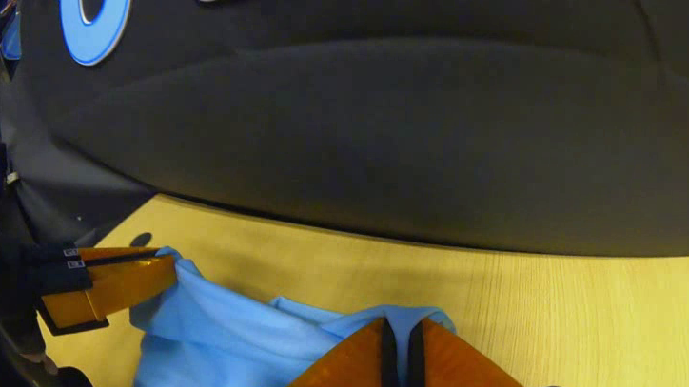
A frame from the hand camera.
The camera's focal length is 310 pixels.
the table at (598, 318)–the point at (397, 154) distance: 268 millimetres
farther item, the table at (598, 318) vs the point at (285, 193): The point at (285, 193)
greater camera distance (the point at (371, 5), the point at (397, 154)): The point at (397, 154)
the point at (285, 193)–the point at (585, 144) distance: 298 millimetres
the point at (232, 344) to the point at (371, 5) straight line: 282 millimetres
nearest to cam (the point at (167, 231)|the point at (585, 144)): The point at (585, 144)
the point at (232, 344) camera distance: 202 millimetres
the point at (594, 347) z-depth: 172 millimetres
